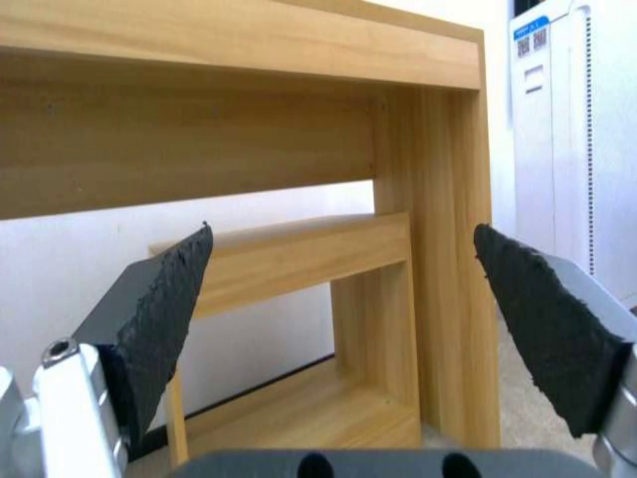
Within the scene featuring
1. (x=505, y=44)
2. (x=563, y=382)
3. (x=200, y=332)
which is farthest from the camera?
(x=505, y=44)

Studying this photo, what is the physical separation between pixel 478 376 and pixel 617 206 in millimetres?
936

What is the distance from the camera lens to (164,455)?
37.01 inches

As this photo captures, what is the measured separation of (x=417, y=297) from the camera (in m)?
0.880

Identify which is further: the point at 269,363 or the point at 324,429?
the point at 269,363

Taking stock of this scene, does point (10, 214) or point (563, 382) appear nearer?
point (563, 382)

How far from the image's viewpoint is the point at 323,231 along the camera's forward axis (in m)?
0.675

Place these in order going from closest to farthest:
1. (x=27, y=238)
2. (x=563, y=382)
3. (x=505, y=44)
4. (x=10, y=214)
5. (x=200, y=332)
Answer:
(x=563, y=382), (x=10, y=214), (x=27, y=238), (x=200, y=332), (x=505, y=44)

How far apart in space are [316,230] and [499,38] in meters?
1.360

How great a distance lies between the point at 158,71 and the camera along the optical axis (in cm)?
43.2

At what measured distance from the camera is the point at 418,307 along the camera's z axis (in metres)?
0.880

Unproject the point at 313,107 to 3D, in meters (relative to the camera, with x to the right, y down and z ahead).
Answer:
(-0.016, -0.268, 0.878)

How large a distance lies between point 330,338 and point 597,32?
1.256m

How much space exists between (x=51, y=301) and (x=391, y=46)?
0.955m

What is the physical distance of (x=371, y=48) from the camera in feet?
1.745

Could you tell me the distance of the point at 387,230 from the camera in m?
0.752

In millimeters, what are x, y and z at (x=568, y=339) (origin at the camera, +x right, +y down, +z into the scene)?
(63, 19, 80)

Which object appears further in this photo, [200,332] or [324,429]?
[200,332]

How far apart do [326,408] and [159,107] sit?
0.706m

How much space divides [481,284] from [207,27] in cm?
65.5

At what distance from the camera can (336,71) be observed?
0.500m

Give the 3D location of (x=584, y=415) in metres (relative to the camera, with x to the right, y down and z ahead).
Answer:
(0.064, 0.032, 0.076)

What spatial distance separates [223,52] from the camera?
0.416 m
